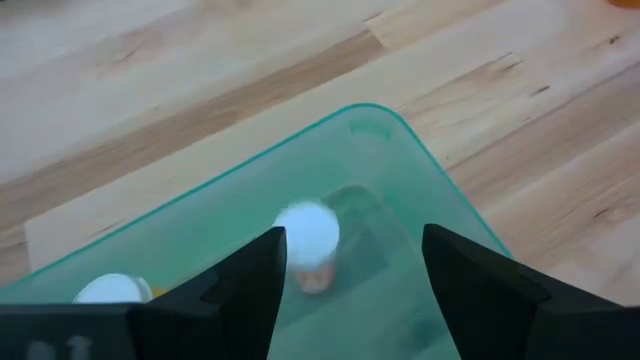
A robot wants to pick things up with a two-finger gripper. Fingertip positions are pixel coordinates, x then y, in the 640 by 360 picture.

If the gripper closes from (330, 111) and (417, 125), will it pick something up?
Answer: No

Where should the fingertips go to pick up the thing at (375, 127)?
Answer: [[349, 89], [399, 150]]

